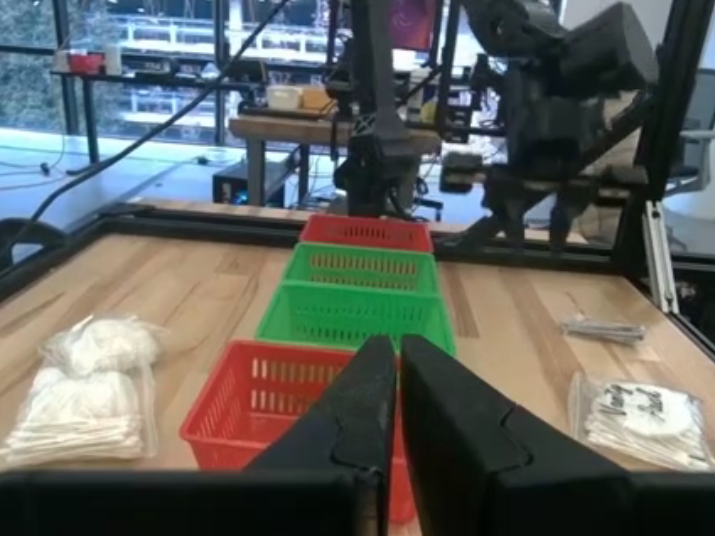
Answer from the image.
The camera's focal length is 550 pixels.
Distance between the surface at (x=683, y=68) and the surface at (x=91, y=53) please
Answer:
4.19 m
Which is nearer to the camera, would you say: the surface at (x=91, y=53) or the surface at (x=683, y=68)?
Answer:
the surface at (x=683, y=68)
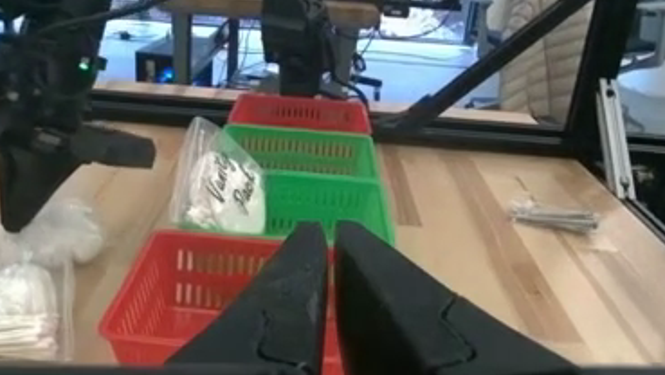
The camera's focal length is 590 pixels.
Distance between the surface at (x=193, y=9) and the surface at (x=186, y=56) please
Answer:
0.23 m
Which is nearer to the camera, would you say: the surface at (x=4, y=357) or the surface at (x=193, y=9)?
Answer:
the surface at (x=4, y=357)
